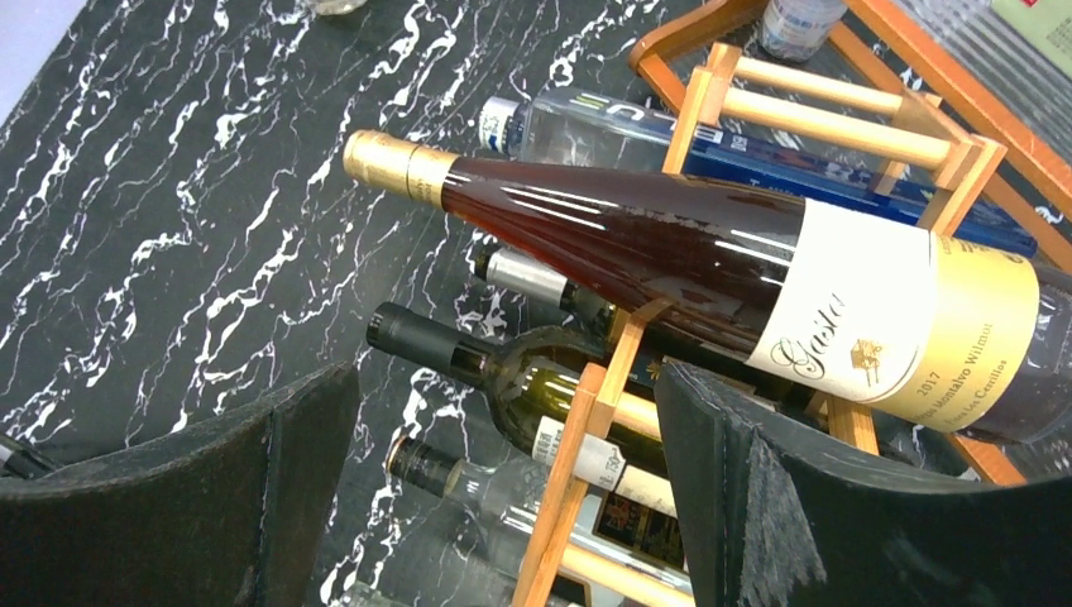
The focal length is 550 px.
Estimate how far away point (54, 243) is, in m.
0.554
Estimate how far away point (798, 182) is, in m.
0.285
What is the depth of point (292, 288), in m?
0.509
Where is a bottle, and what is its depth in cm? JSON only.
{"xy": [905, 319], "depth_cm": 19.3}
